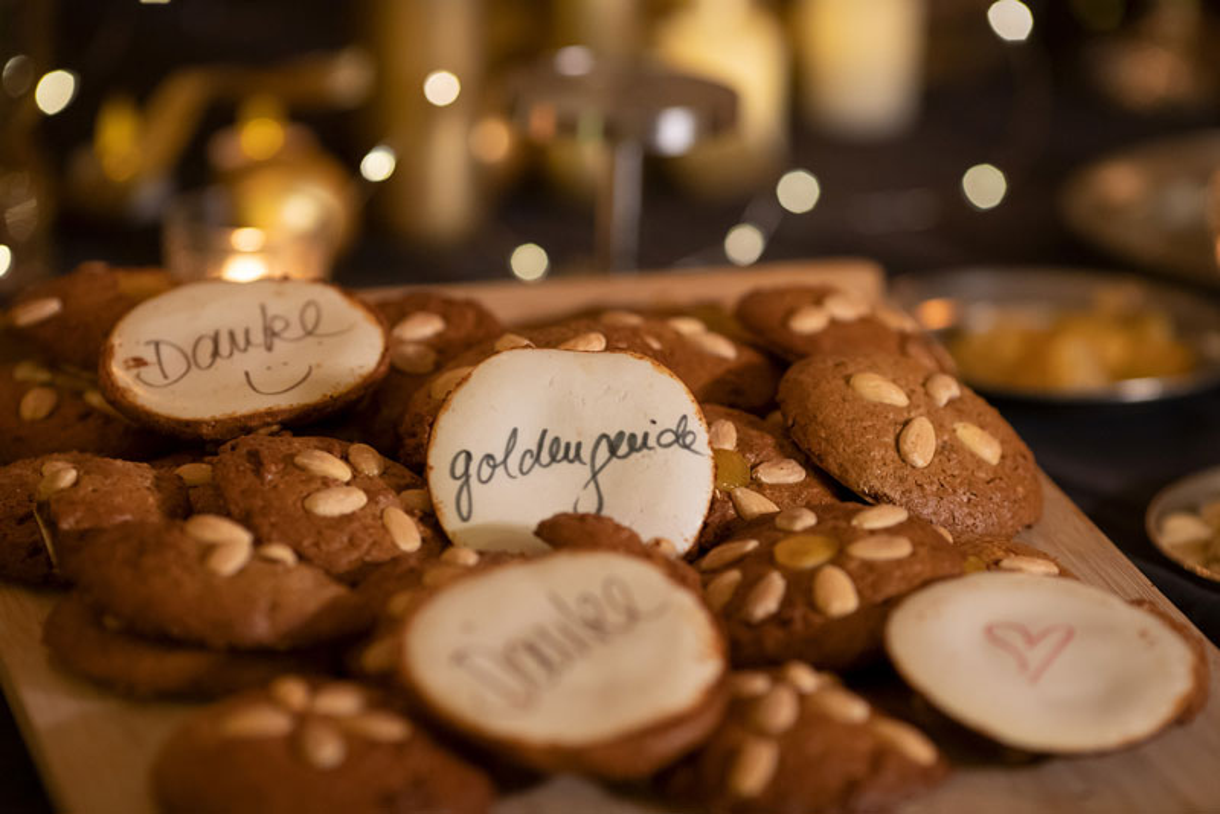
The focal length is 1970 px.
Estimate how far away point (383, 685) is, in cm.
52.8
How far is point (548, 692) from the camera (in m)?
0.509
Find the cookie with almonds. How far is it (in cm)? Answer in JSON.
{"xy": [156, 657], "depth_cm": 54.5}
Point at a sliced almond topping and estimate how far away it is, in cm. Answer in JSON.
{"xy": [256, 723], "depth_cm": 50.7}
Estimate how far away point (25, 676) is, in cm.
55.9
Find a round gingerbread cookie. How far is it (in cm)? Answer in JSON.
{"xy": [569, 662], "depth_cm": 51.8}
